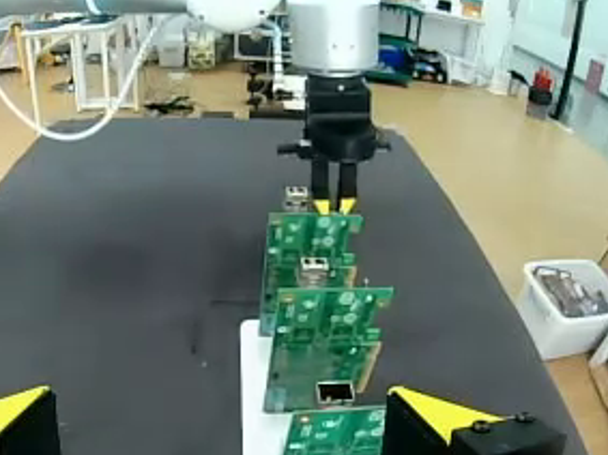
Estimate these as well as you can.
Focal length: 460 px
**Question:** How far is the spot at pixel 372,172 from me, looking through this camera? Answer in a sentence.
**Answer:** The camera is 69.1 cm from the spot at pixel 372,172.

**Question:** How far back from the lens is the spot at pixel 87,387? Tell me briefly.
**Answer:** Roughly 32.3 cm from the viewpoint.

**Question:** depth check: the spot at pixel 218,106 vs the spot at pixel 284,363, which is farther
Answer in a sentence.
**Answer:** I think the spot at pixel 218,106.

